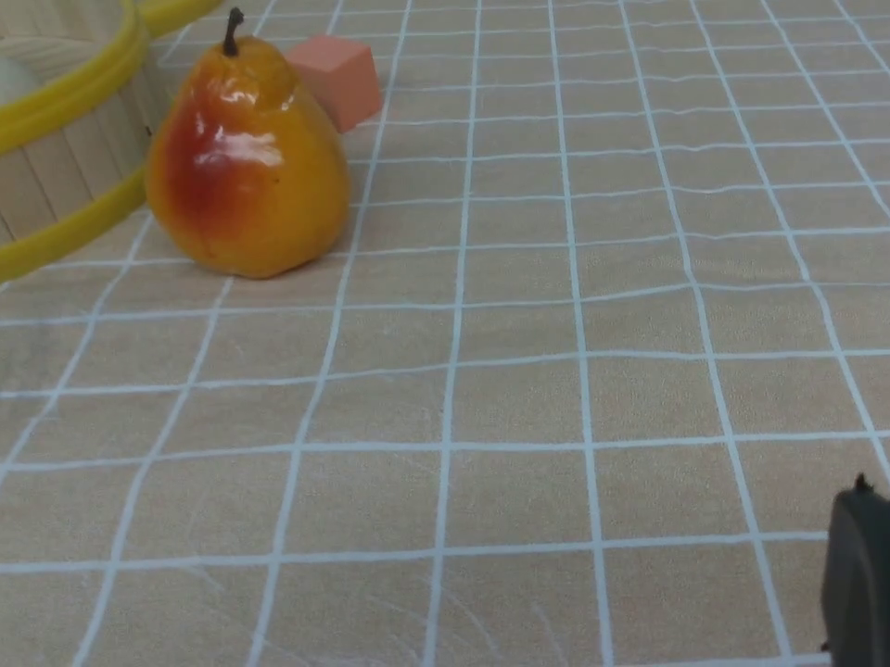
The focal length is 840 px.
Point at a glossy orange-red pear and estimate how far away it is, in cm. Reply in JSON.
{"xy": [247, 163], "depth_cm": 31.9}
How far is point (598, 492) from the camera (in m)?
0.269
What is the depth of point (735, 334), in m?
0.324
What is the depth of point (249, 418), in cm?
29.8
